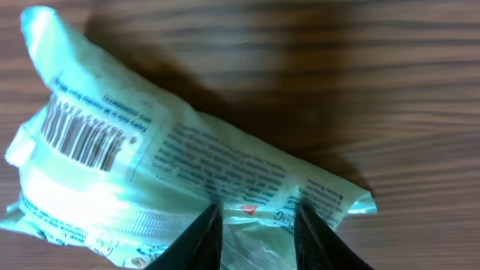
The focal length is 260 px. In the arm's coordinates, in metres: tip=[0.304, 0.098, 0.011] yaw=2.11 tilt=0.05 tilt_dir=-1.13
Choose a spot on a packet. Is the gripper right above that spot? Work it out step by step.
Packet: pixel (127, 159)
Going straight down, the gripper lands at: (257, 211)
Offset right in the image ~ -0.042 m
Offset up in the image ~ 0.025 m
Image right, in the arm's axes = (cos(yaw), sin(yaw)) = (cos(2.11), sin(2.11)) = (-0.513, 0.858)
Image up, in the arm's axes = (-sin(yaw), cos(yaw)) = (-0.858, -0.513)
Move = offset right * image right + offset up * image up = -0.042 * (-0.513, 0.858) + 0.025 * (-0.858, -0.513) = (0.000, -0.049) m
Target = tip + move = (0.304, 0.098) + (0.000, -0.049) = (0.304, 0.049) m
Distance to move = sqrt(0.000**2 + (-0.049)**2) = 0.049 m
Lined up (within 0.02 m)? 0.049 >= 0.02, so no
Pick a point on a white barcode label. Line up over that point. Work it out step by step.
White barcode label: pixel (80, 135)
Going straight down, the gripper lands at: (257, 211)
Offset right in the image ~ -0.054 m
Offset up in the image ~ 0.034 m
Image right, in the arm's axes = (cos(yaw), sin(yaw)) = (cos(2.11), sin(2.11)) = (-0.513, 0.858)
Image up, in the arm's axes = (-sin(yaw), cos(yaw)) = (-0.858, -0.513)
Move = offset right * image right + offset up * image up = -0.054 * (-0.513, 0.858) + 0.034 * (-0.858, -0.513) = (-0.001, -0.064) m
Target = tip + move = (0.304, 0.098) + (-0.001, -0.064) = (0.303, 0.034) m
Distance to move = sqrt((-0.001)**2 + (-0.064)**2) = 0.064 m
Lined up before the move (within 0.02 m)? 0.064 >= 0.02, so no
